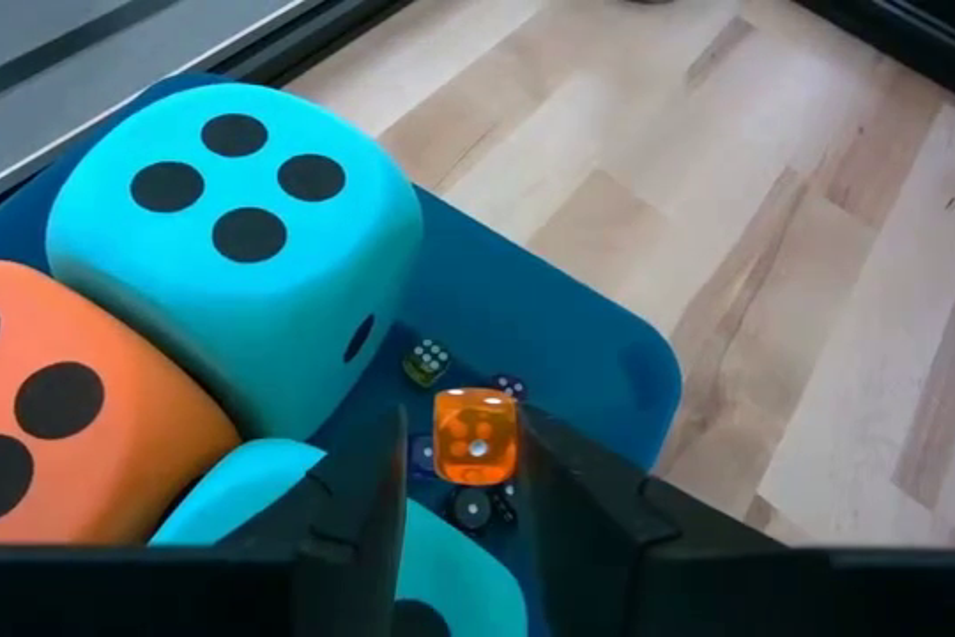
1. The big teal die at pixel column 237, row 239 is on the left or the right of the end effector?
left
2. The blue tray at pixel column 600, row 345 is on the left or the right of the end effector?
right
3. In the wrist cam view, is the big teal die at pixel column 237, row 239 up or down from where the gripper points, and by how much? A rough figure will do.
3 cm up
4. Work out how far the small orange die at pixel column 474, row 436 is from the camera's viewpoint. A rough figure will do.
11 cm
